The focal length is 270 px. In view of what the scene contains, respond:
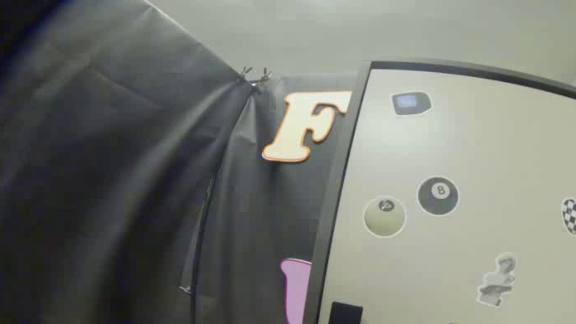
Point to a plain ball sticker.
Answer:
(384, 215)

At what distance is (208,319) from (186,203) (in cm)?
43.2

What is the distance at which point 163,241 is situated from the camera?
31.33 inches

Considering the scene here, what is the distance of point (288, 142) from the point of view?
2.994ft

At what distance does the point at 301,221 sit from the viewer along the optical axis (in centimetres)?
74.5

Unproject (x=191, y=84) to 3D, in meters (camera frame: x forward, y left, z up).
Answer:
(0.899, 0.365, 0.329)

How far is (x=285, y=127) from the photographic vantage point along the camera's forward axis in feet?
3.125

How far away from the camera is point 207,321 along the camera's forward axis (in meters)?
0.722

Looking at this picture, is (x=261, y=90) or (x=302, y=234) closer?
(x=302, y=234)

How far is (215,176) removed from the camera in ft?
3.119

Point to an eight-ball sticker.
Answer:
(438, 196)

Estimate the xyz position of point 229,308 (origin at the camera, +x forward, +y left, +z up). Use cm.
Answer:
(72.0, 21.9, -48.7)

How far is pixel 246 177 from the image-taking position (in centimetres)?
91.5

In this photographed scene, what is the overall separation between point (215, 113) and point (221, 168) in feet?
0.798

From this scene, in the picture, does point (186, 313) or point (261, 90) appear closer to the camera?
point (186, 313)

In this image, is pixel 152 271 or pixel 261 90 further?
pixel 261 90

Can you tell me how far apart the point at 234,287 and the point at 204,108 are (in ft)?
2.266

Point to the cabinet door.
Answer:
[476, 278]

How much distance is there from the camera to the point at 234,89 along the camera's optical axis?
110.2 centimetres

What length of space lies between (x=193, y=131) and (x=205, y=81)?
223 mm
